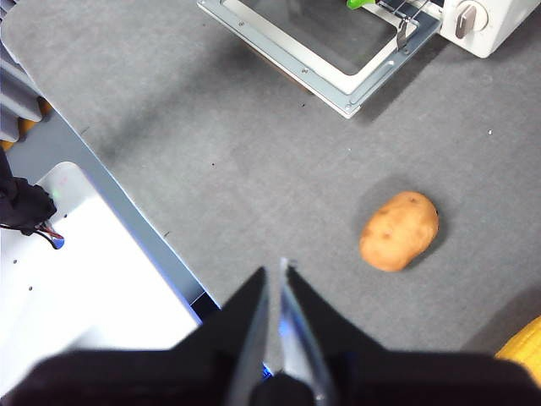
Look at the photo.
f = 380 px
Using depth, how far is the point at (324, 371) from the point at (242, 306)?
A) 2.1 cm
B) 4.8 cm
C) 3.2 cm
C) 3.2 cm
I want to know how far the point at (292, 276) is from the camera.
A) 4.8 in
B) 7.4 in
A) 4.8 in
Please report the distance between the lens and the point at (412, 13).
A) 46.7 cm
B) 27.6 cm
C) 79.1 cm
A) 46.7 cm
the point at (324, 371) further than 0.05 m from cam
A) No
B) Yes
B) Yes
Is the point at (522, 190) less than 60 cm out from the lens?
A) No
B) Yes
B) Yes
